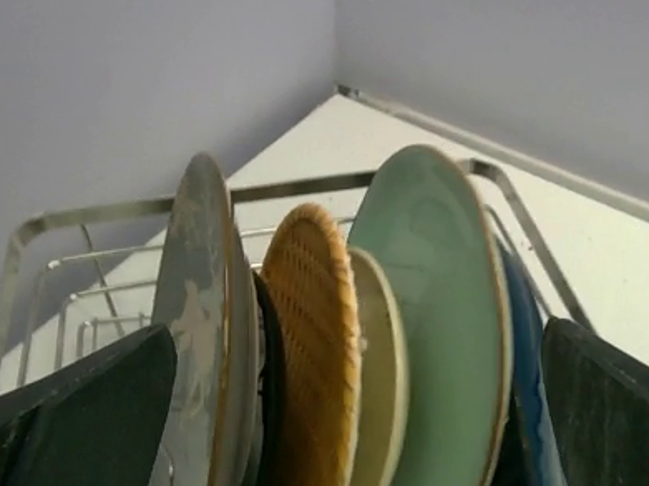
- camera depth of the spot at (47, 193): 46.9 cm
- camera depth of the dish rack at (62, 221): 40.5 cm
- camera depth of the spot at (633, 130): 54.9 cm
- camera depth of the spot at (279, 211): 56.4 cm
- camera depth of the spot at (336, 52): 70.1 cm
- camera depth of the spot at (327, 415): 27.1 cm
